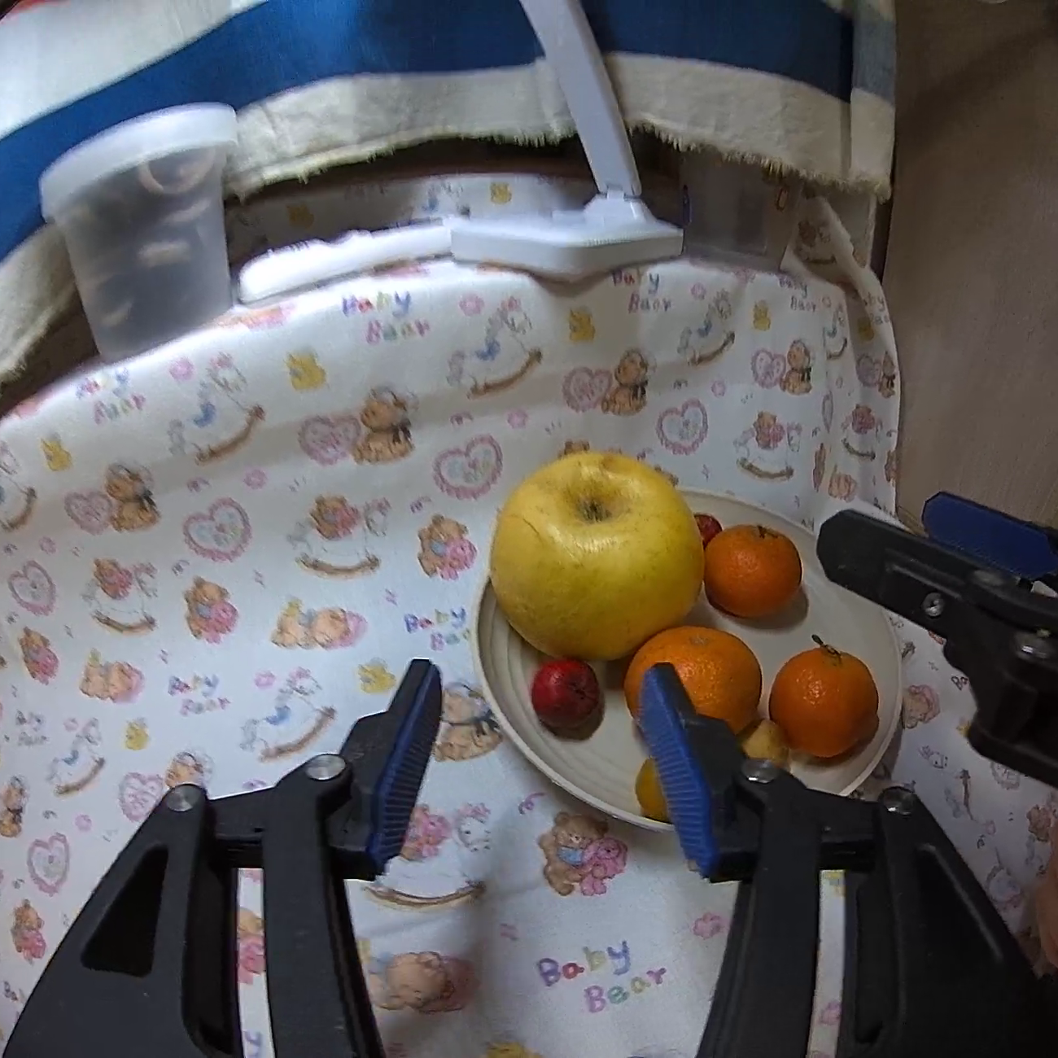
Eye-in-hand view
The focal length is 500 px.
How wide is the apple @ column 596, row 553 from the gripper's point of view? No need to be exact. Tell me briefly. 8 cm or so.
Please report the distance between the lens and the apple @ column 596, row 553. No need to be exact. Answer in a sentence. Its depth is about 17 cm.
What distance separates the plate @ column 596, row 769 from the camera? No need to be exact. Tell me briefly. Close to 17 cm.
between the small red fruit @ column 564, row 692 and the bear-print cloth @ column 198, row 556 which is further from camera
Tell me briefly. The bear-print cloth, I'd say.
